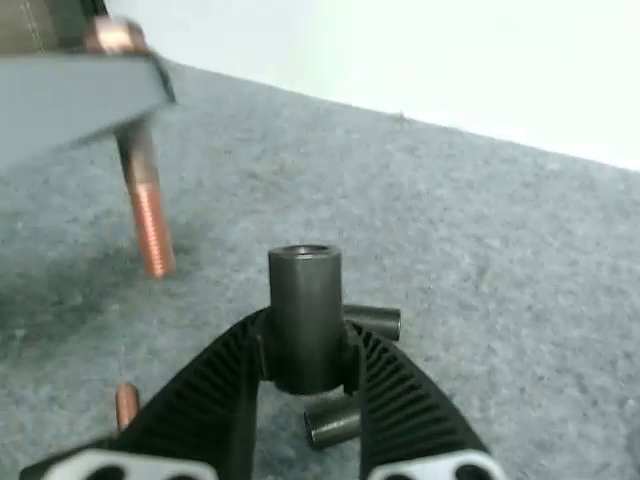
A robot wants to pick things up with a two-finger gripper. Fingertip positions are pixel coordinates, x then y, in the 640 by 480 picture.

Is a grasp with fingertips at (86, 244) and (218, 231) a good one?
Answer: Yes

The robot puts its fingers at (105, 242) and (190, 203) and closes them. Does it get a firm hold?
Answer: Yes

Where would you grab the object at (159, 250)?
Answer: [[99, 238], [208, 227]]

